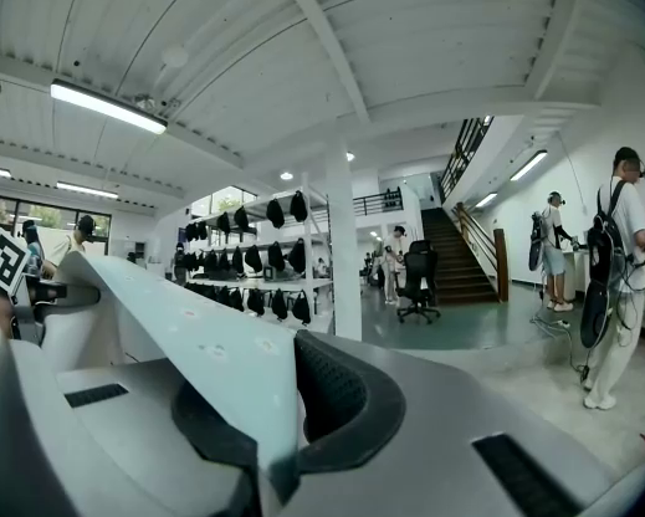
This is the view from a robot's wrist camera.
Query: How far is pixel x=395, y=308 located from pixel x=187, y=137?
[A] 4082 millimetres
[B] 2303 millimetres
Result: A
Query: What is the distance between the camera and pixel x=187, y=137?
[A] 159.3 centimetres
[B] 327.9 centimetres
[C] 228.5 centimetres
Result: A
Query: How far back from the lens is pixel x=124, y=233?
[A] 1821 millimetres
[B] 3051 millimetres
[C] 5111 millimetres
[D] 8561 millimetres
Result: B
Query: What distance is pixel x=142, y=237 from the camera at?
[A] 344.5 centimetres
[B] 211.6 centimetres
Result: A
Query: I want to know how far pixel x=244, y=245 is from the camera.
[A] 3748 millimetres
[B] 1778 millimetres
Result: B
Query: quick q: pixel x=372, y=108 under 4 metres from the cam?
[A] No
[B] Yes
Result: B
